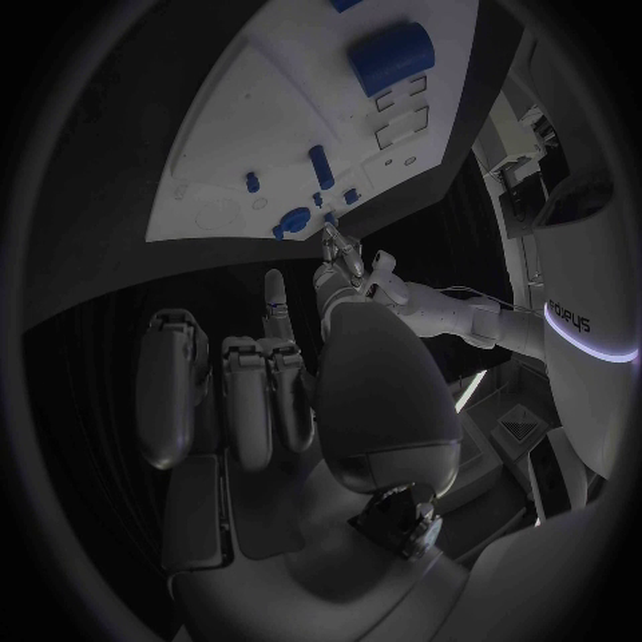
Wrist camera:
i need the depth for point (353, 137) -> approx. 171 mm
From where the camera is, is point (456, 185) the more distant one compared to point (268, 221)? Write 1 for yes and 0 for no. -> 1
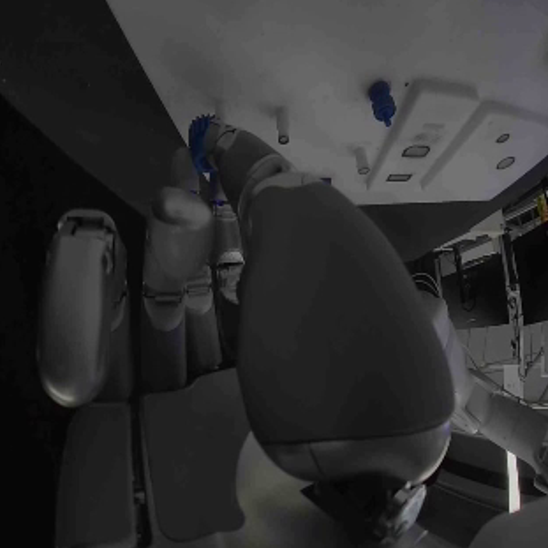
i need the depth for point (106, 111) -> approx. 119 mm
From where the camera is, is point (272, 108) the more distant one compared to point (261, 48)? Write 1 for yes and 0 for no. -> 1
